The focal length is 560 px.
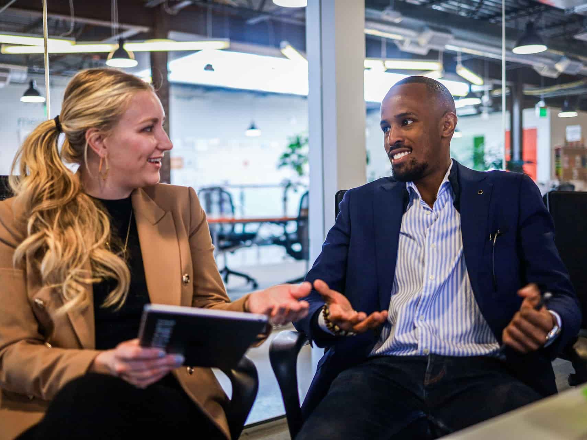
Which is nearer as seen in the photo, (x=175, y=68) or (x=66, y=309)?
(x=66, y=309)

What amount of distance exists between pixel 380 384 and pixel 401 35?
435 centimetres

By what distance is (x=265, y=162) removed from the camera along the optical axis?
14.2 metres

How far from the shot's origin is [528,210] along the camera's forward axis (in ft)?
5.37

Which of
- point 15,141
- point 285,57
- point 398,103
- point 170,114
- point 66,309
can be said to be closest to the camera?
point 66,309

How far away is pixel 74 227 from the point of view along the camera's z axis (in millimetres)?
1367

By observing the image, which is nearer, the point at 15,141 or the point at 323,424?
the point at 323,424

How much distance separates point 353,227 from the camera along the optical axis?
5.78 feet

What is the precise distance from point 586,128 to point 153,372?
160 inches

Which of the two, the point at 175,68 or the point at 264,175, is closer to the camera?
the point at 175,68

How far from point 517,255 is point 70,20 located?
4.70m

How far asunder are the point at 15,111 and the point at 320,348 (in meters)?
2.04

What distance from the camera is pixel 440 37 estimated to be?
222 inches

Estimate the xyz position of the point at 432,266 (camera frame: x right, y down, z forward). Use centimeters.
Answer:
(40, 14, 164)

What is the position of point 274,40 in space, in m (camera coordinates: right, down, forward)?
(-0.29, -2.81, 8.75)

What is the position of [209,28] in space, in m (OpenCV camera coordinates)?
(-1.19, -2.72, 7.94)

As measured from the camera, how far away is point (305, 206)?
22.4 feet

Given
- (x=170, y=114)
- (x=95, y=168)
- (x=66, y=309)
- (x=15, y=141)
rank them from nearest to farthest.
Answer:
(x=66, y=309) → (x=95, y=168) → (x=15, y=141) → (x=170, y=114)

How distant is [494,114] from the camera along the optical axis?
14.9 ft

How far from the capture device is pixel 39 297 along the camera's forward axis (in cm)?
128

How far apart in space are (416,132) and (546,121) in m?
4.57

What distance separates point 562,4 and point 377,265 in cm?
396

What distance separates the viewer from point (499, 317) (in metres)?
1.56
